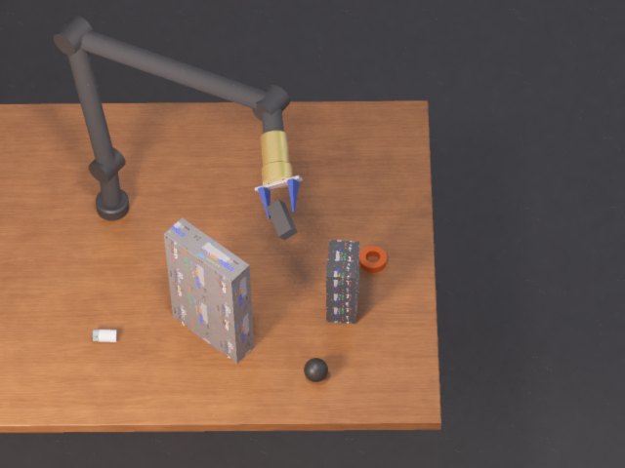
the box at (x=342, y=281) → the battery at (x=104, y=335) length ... 0.52 m
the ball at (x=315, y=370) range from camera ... 4.60 m
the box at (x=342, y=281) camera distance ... 4.60 m
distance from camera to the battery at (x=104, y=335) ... 4.69 m
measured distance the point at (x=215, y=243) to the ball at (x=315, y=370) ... 0.35 m
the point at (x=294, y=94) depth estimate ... 6.25 m
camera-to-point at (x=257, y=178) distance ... 4.97 m
